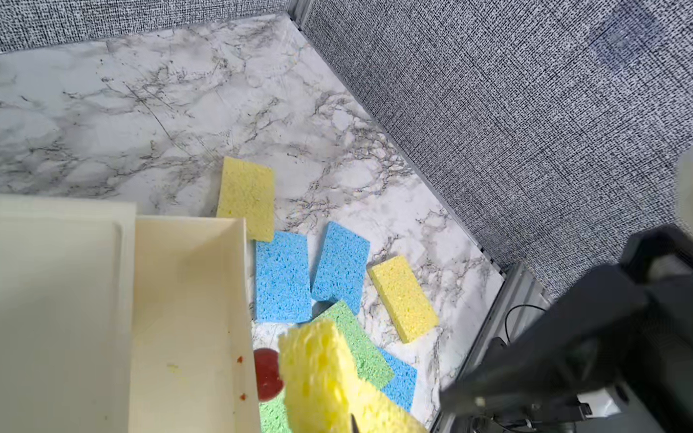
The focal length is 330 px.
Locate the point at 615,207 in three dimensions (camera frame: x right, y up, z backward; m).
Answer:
(0.462, 0.011, -0.603)

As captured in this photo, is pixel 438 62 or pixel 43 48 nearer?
pixel 43 48

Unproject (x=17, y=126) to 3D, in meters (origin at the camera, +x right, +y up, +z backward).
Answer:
(-0.369, 0.094, -0.351)

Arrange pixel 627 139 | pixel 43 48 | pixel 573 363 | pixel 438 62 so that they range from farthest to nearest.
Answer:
pixel 438 62 → pixel 627 139 → pixel 43 48 → pixel 573 363

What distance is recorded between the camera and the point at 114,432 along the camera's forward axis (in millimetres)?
124

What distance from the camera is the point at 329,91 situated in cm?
66.4

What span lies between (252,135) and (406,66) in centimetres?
35.4

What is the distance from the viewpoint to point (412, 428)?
0.358 ft

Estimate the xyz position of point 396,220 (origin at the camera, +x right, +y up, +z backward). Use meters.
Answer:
(0.088, -0.010, -0.600)

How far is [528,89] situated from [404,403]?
51.7 cm

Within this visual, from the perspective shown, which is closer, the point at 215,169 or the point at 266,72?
the point at 215,169

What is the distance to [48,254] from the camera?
0.464 feet

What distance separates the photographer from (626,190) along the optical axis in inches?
22.90

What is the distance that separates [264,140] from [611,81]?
52.7 cm

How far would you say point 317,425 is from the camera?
0.066 meters

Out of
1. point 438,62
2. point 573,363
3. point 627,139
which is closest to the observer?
point 573,363

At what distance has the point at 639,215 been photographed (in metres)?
0.590

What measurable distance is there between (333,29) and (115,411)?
30.10 inches

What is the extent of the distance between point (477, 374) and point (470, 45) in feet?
1.999

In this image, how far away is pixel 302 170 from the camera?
53.7 cm

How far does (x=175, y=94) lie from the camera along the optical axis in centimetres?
47.9

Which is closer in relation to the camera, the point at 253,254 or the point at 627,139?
the point at 253,254

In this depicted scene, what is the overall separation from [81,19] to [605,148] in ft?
2.635
